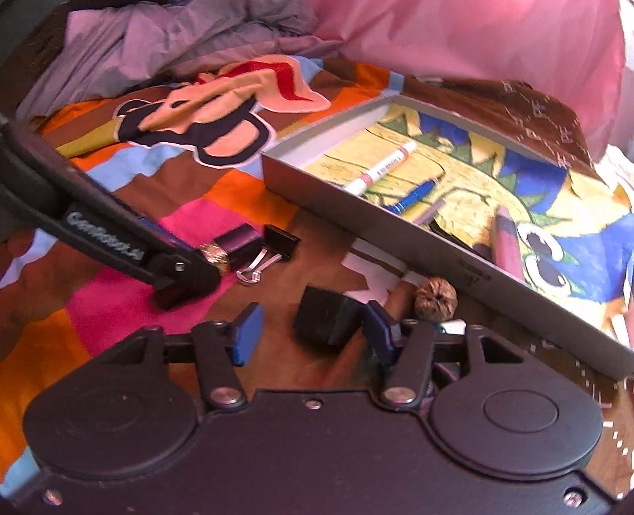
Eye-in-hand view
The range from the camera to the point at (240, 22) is twenty inches.
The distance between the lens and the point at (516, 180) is twelve inches.
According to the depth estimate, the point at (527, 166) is twelve inches from the camera.
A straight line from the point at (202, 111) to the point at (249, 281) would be ten inches long.
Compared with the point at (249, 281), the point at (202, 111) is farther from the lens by six inches.
